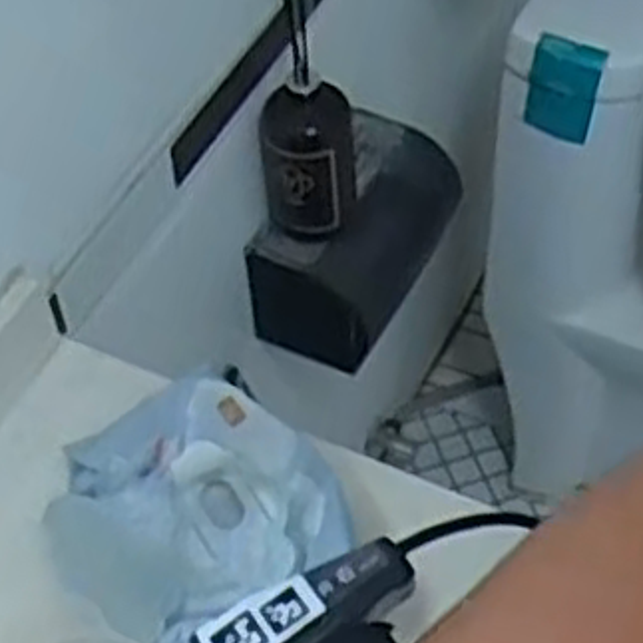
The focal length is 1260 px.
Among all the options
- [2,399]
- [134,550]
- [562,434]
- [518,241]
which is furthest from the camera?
[562,434]

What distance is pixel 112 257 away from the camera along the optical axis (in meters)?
1.423

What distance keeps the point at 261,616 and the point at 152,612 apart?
317 mm

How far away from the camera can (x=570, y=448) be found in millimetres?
1725

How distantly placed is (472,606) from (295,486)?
1.195 ft

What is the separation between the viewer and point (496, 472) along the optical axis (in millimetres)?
1908

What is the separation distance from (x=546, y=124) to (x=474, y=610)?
1.004 meters

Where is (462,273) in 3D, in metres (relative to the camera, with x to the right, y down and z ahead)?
(0.189, -0.063, 1.688)

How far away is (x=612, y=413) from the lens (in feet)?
5.353

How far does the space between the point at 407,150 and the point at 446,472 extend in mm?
832

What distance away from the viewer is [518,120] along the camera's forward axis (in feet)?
4.373

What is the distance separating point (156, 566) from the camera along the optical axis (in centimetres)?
72.1

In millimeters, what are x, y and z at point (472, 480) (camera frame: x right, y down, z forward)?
(234, 246, 1929)

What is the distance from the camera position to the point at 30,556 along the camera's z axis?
772 millimetres

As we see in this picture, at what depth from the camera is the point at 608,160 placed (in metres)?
1.338

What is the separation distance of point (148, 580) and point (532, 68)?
29.56 inches

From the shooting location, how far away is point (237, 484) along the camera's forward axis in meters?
0.743

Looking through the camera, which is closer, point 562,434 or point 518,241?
point 518,241

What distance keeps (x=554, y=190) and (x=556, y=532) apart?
1057mm

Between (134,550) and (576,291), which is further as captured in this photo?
(576,291)

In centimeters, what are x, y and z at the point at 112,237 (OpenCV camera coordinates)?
(-22.8, -9.0, 140.3)

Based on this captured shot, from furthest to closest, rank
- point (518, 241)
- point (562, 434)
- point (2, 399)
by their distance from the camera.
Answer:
point (562, 434), point (518, 241), point (2, 399)
